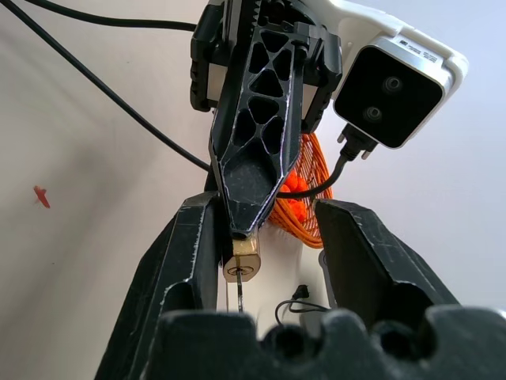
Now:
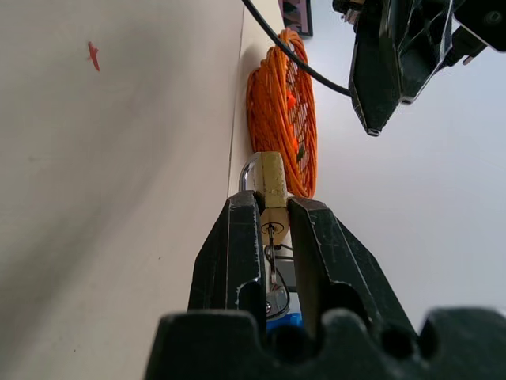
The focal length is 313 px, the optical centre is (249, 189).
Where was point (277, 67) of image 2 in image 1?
hidden
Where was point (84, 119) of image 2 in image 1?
[37, 262]
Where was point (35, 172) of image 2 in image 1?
out of view
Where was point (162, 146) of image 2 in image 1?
[136, 248]
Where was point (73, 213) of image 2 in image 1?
[33, 354]
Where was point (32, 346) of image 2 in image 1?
out of view
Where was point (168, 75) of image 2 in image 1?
[134, 178]
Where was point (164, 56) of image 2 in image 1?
[128, 162]
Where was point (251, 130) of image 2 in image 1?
hidden
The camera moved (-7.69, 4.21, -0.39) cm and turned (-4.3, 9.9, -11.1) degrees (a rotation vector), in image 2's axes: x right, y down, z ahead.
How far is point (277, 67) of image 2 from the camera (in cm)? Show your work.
Same point in image 1: hidden, so can't triangulate
Depth ≈ 41.1 cm
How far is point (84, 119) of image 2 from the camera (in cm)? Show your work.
Same point in image 1: (37, 262)
Lens distortion: small
Without the rotation = (37, 262) rotated by (4.3, -9.9, 11.1) degrees = (-60, 193)
Shift in x = -60 − 84 = -144 px
Pixels from centre = -60 − 249 = -309 px
Depth = (focal length × move right − pixels from centre × move ahead) / shift = (313 × (-7.69) − (-309) × (-0.39)) / (-144) = (-2406.97 − 120.51) / (-144) = -2527.48 / (-144) = 17.6 cm
